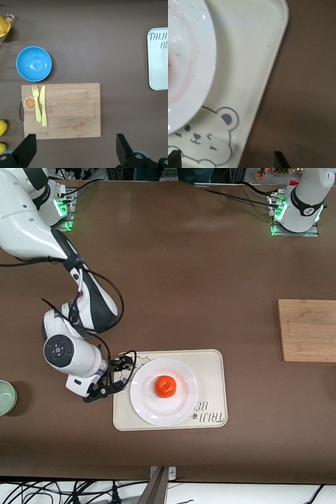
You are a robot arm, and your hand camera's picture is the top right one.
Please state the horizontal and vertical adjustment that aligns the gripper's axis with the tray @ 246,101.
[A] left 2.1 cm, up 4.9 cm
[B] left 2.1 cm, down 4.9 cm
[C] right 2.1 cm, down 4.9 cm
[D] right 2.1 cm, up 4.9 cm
D
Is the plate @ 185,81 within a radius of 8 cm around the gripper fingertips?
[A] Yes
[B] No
B
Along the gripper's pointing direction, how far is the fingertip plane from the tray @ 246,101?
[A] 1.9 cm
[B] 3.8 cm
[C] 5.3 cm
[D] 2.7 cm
C
